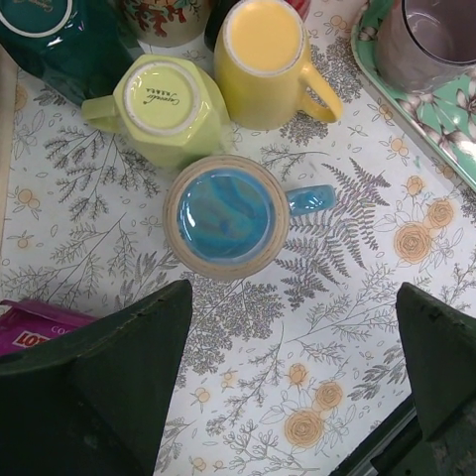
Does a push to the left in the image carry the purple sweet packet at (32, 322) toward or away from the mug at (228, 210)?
Away from
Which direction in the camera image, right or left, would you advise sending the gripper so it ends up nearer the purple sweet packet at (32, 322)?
Left
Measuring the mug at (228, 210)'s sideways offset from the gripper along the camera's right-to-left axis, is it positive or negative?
Positive
